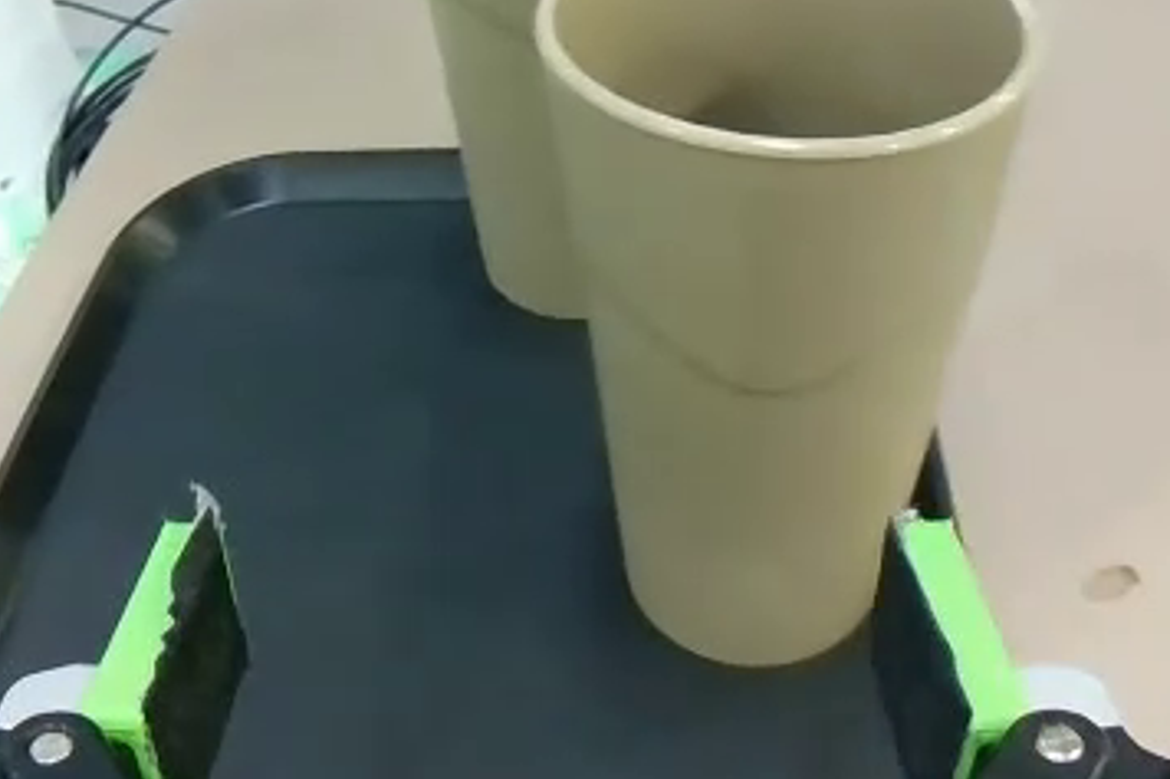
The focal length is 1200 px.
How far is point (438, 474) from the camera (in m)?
0.326
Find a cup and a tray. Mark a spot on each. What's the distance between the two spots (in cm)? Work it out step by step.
Cup: pixel (787, 90), depth: about 24.7 cm
Tray: pixel (474, 744), depth: about 25.9 cm
Gap in the image plane: about 16.2 cm
Depth gap = 25.9 - 24.7 = 1.2 cm
Distance = sqrt(gap in the image plane^2 + depth gap^2) = sqrt(16.2^2 + 1.2^2) = 16.2 cm
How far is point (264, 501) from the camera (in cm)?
32.1
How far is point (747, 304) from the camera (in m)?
0.185
